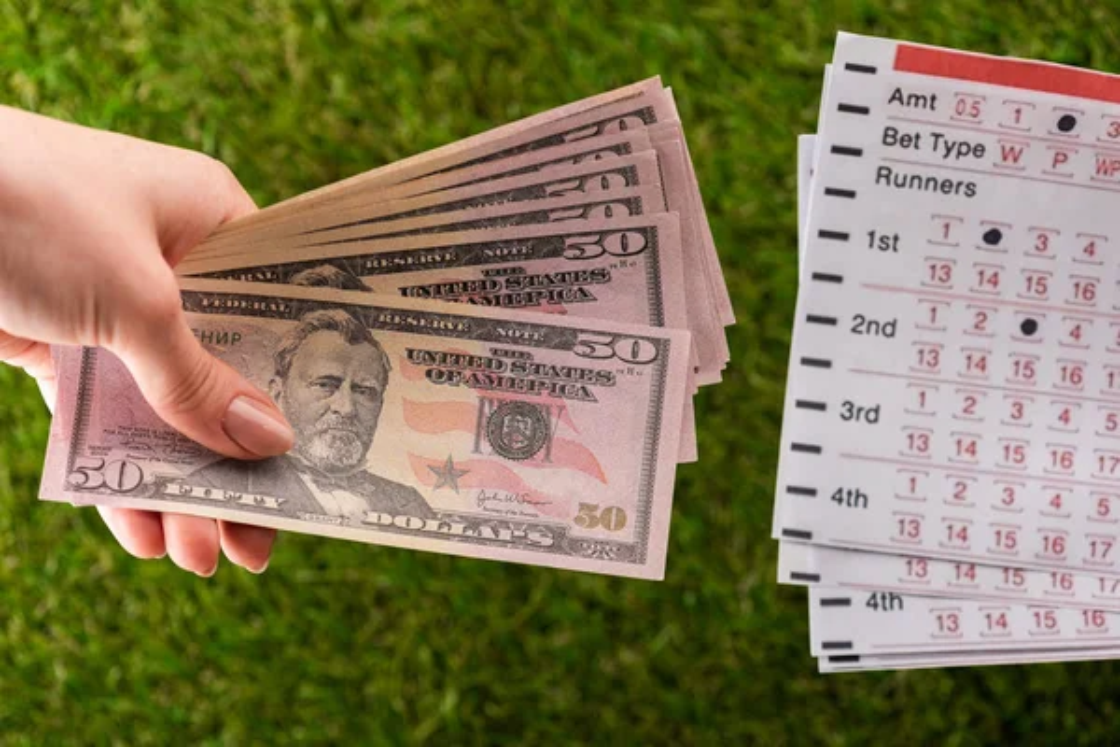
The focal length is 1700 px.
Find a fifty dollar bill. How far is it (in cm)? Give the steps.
Pixel: (406, 430)
Edges: (58, 413), (674, 441)
Size in the image = √((674 − 58)² + (441 − 413)²) = 617 px
Real size ≈ 15.3 cm
Depth = focal length × real size / size in the image = 1700 × 15.3 / 617 = 42.2 cm
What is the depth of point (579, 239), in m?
0.42
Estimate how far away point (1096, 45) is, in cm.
52.3
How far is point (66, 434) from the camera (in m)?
0.42
